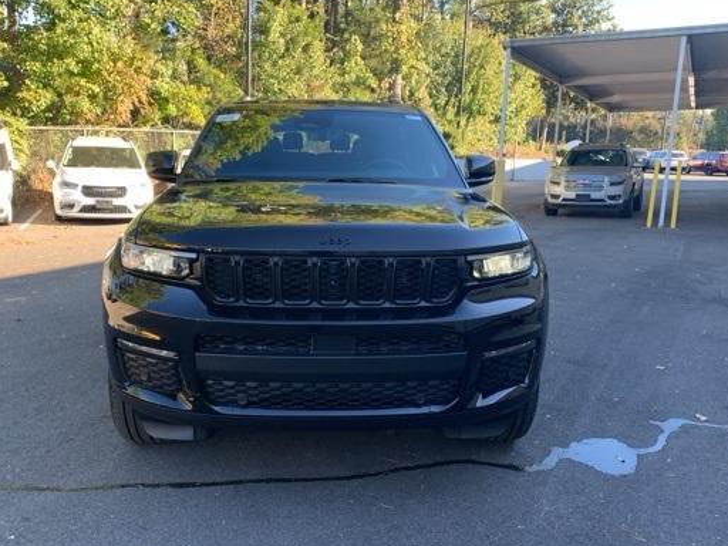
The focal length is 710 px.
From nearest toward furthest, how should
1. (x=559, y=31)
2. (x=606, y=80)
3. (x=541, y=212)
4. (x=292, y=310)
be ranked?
(x=292, y=310) < (x=541, y=212) < (x=606, y=80) < (x=559, y=31)

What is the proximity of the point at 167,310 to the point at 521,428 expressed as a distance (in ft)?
5.98

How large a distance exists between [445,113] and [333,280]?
39346mm

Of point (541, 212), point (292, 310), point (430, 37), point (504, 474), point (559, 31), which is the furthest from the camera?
point (559, 31)

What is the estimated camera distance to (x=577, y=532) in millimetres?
3015

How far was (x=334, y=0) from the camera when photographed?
40.2 meters

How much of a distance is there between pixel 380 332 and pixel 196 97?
73.0 feet

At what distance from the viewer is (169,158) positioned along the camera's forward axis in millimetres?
4626

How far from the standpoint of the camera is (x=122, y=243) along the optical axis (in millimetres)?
3166

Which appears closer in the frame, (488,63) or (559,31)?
(488,63)

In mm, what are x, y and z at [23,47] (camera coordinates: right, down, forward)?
(-8607, -5695, 17863)

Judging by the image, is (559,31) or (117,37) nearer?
(117,37)

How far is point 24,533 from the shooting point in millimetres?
2848

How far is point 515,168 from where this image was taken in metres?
37.1

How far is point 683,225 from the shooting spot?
16.1 metres

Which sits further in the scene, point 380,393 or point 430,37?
point 430,37

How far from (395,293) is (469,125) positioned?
38.9 m

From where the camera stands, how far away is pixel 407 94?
1471 inches

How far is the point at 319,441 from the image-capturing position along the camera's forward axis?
3.76 metres

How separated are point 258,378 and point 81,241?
9.69 meters

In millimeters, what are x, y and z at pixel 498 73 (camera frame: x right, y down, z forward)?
(7895, -11749, 42532)

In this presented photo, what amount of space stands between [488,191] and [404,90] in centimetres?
1417

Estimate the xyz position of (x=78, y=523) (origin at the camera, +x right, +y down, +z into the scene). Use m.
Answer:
(-1.20, 1.05, 2.93)
